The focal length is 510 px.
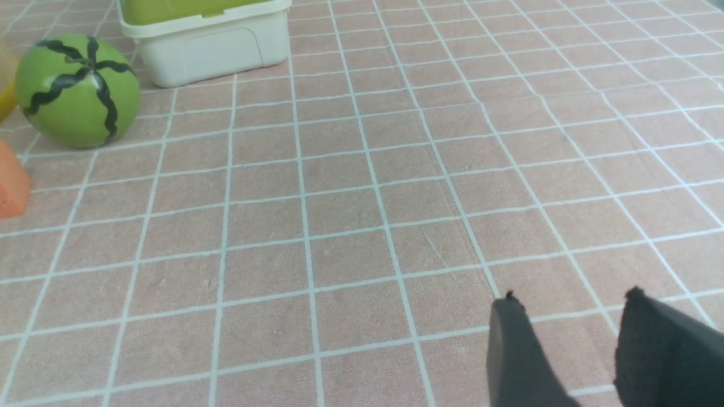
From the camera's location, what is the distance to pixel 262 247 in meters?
0.30

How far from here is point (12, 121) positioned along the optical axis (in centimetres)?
43.4

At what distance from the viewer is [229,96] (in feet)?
1.44

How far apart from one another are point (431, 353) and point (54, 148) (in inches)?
13.32

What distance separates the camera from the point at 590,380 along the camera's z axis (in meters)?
0.22

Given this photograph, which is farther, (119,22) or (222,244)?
(119,22)

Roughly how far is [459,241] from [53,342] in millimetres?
220

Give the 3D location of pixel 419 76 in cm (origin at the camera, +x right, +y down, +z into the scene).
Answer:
(4.0, -11.6, 43.6)

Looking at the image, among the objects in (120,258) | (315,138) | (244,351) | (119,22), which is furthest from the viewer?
(119,22)

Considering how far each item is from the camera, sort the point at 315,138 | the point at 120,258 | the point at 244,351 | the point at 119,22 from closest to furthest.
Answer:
the point at 244,351 < the point at 120,258 < the point at 315,138 < the point at 119,22

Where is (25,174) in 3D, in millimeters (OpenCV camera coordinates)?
(-238, -26, 352)

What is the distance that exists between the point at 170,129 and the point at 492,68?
26.8 cm

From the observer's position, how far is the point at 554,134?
358 mm

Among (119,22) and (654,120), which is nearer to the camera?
(654,120)

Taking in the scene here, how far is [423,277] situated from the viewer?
0.27 metres

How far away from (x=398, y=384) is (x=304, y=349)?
4.9cm

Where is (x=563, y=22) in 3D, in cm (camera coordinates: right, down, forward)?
(17.9, -17.9, 48.5)

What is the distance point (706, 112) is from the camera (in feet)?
1.19

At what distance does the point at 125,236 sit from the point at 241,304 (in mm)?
102

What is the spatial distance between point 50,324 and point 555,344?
25.7 cm

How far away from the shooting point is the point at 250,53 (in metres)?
0.45

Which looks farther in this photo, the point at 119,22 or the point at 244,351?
the point at 119,22

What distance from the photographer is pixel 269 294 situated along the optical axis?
0.901ft
